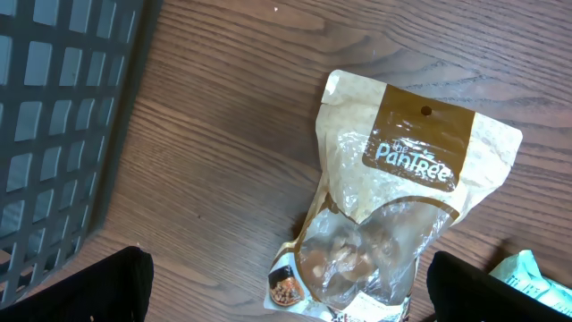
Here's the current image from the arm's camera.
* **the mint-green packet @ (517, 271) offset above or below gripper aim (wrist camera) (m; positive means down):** +0.104
